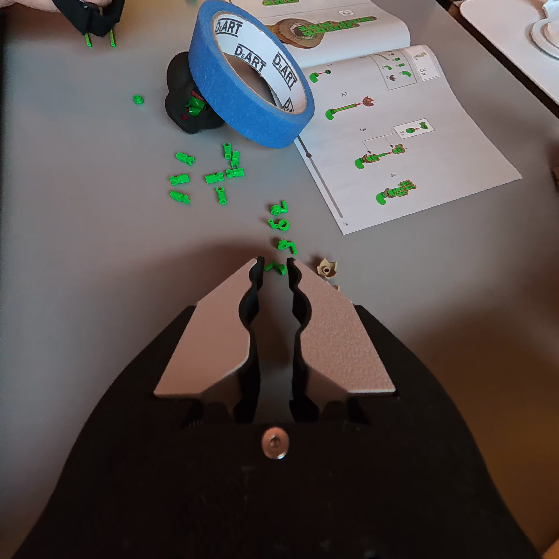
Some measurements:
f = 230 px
**Question:** Ranking the open instruction booklet at column 408, row 145 and the point at column 529, row 93 by distance from the camera, which comes out farther?
**Answer:** point at column 529, row 93

**Question:** Give me the depth of the point at column 507, row 0. I need it in meters.
**Answer:** 0.303

**Question:** distance camera the point at column 298, row 412
I need it in meters.
**Answer:** 0.136

**Question:** How far from the camera would you say the point at column 259, row 54 is? I need it in meters.
**Answer:** 0.198

**Question:** Which is further off, the point at column 431, row 128 or the point at column 416, row 393?
**Answer:** point at column 431, row 128

**Question:** Checking: how far is the point at column 395, row 119 from my camera right now? I need it in meters.
**Answer:** 0.224

**Question:** How far is the open instruction booklet at column 408, row 145 to the point at column 431, row 128? I need it in meters.
**Answer:** 0.034

**Question:** Measure the point at column 416, row 393 to the point at column 507, row 0, straight line. I need it in meters.
**Answer:** 0.525

